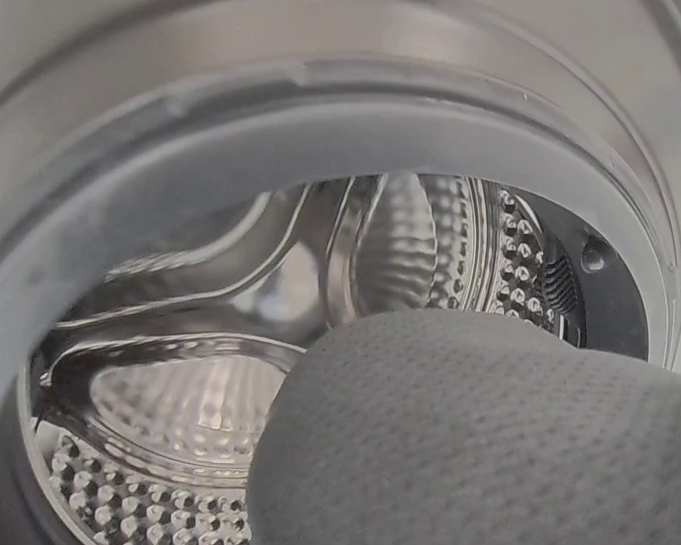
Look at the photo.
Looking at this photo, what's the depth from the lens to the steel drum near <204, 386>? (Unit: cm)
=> 40.2 cm
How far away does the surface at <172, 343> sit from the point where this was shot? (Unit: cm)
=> 37.8 cm
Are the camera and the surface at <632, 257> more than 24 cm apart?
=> Nope
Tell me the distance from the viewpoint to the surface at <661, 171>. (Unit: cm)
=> 11.0 cm
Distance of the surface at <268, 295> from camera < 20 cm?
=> Nope
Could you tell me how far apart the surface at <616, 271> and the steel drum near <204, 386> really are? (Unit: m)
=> 0.390 m
